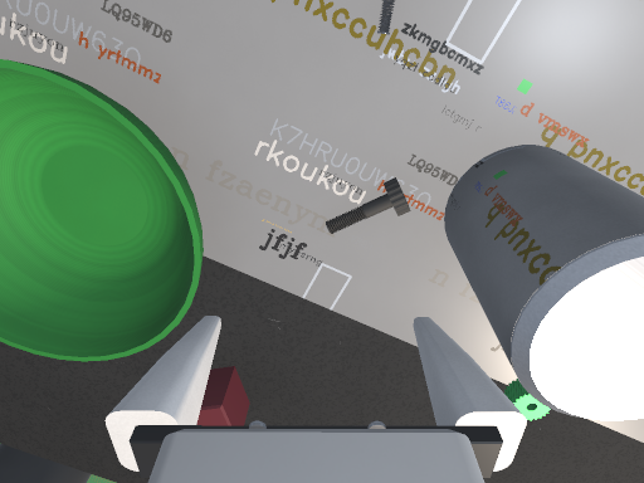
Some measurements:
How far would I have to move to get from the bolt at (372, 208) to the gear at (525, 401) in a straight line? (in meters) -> 0.171
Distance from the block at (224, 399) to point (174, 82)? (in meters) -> 0.187
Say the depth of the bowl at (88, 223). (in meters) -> 0.237
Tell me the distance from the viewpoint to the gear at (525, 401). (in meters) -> 0.270
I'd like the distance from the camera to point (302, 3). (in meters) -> 0.186
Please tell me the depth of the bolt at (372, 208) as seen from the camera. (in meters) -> 0.215
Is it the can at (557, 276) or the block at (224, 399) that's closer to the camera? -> can
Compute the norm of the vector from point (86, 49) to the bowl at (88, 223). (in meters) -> 0.093
